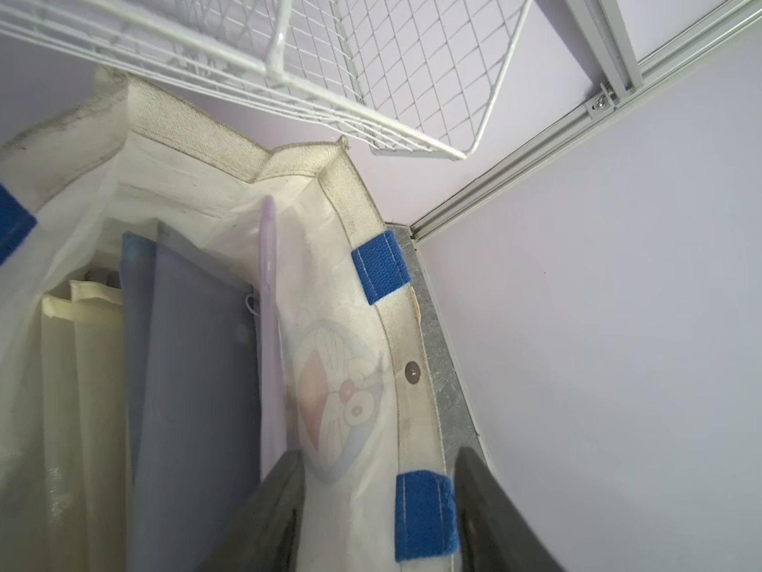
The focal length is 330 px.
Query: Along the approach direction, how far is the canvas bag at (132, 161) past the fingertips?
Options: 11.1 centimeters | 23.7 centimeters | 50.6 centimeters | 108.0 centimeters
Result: 11.1 centimeters
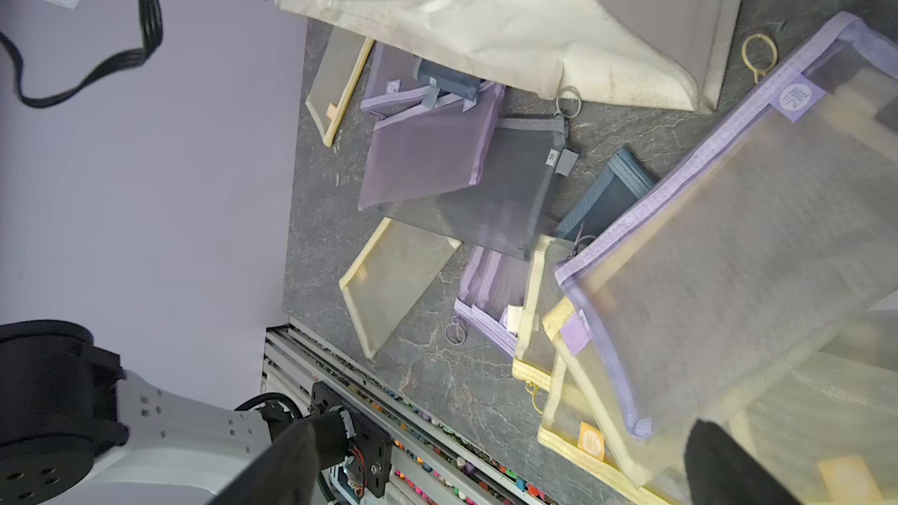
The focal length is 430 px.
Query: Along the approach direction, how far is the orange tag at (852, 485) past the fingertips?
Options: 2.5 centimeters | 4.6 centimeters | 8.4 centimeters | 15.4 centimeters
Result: 8.4 centimeters
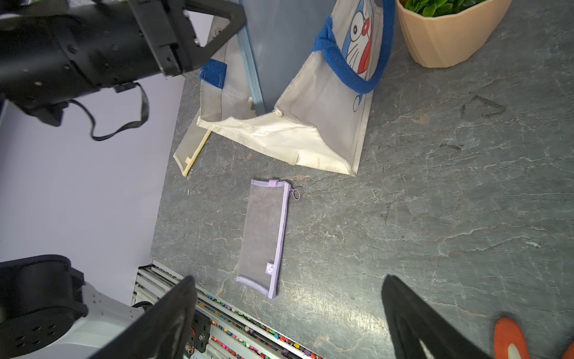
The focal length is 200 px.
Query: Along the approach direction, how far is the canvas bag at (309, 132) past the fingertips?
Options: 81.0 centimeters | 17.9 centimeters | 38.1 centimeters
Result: 17.9 centimeters
